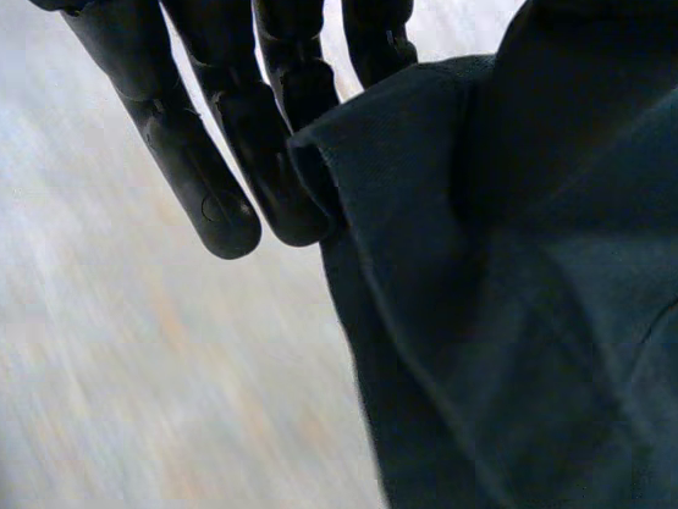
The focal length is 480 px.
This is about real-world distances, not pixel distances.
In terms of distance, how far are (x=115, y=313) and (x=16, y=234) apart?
0.576 ft

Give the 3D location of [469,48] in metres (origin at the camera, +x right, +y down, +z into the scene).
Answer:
(0.201, -0.317, 0.723)

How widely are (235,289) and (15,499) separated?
12.46 inches

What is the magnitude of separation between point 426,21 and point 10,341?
723 millimetres

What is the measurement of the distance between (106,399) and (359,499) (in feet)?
1.00

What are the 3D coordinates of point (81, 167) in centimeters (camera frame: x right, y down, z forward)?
(-34.3, -11.6, 65.0)

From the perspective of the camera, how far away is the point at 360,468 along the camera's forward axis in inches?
20.73

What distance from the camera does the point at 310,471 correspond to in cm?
52.8

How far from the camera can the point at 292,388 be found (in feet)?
1.82

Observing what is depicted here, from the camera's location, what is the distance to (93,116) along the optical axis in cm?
67.2

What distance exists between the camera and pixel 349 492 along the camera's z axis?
1.700 feet

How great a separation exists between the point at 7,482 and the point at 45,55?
565mm

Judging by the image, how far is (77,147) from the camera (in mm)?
659

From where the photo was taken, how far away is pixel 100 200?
2.083 feet

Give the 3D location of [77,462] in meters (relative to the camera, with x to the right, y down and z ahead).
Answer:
(-0.285, 0.227, 0.535)

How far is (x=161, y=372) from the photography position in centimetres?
56.3

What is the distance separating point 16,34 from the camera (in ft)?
2.34

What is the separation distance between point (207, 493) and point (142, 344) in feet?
0.60
